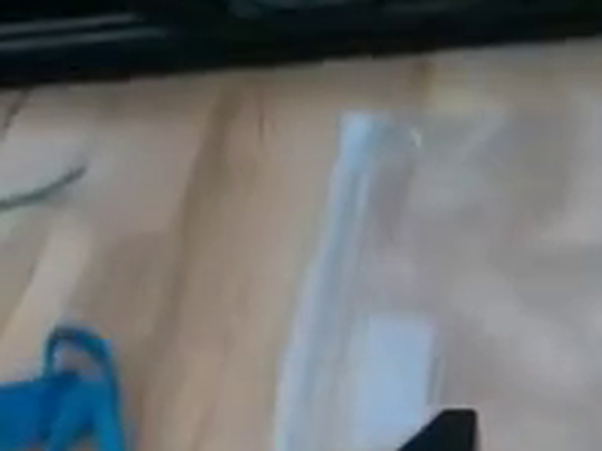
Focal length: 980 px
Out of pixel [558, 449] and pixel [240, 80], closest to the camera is pixel [558, 449].
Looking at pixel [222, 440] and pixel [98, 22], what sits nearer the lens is pixel [222, 440].
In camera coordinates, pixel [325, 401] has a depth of 0.281 meters.
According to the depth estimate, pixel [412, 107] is 0.375 meters from the camera.
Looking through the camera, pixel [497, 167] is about 0.336 meters away.
